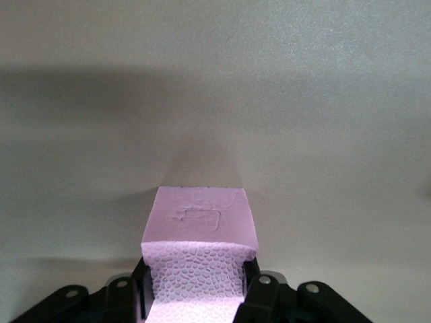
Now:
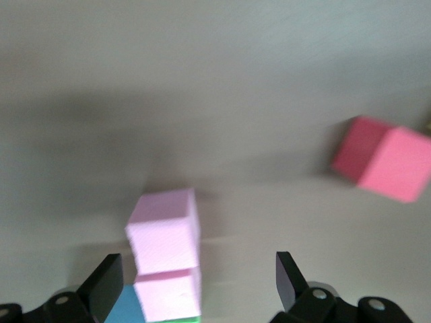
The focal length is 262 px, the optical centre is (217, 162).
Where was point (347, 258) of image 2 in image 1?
out of view
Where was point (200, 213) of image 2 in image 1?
hidden
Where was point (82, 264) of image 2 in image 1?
[40, 290]
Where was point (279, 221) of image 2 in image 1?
[358, 258]
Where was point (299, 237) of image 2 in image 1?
[378, 283]
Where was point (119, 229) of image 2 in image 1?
[111, 241]
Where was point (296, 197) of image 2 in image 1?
[393, 226]
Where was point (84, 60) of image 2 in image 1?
out of view
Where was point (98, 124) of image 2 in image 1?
[106, 57]
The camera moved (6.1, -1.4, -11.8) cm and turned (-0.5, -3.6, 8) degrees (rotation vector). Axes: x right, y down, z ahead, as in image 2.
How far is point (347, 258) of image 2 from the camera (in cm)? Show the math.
Same point in image 1: out of view, so can't triangulate
Depth by eye ~ 34.8 cm
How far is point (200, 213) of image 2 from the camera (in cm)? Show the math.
Same point in image 1: hidden, so can't triangulate
Depth by eye ~ 31.4 cm
